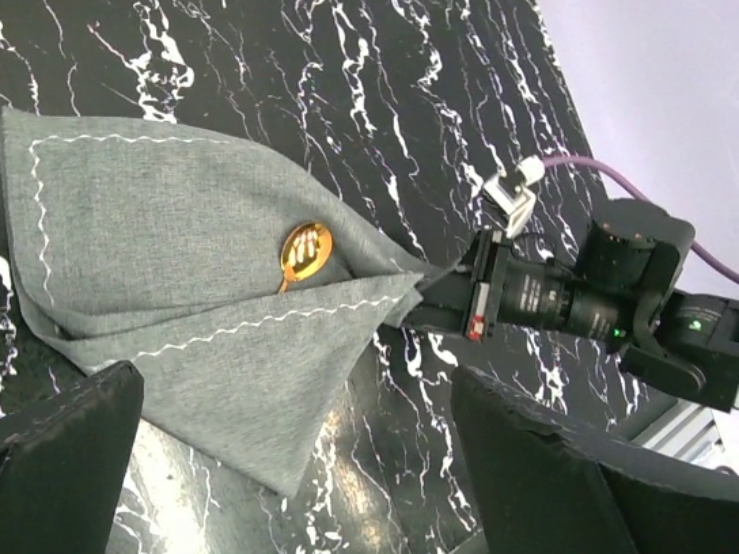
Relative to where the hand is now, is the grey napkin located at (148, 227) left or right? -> left
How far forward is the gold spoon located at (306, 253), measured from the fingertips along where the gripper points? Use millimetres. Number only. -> 256
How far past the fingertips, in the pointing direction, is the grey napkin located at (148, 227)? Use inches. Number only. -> 9.2
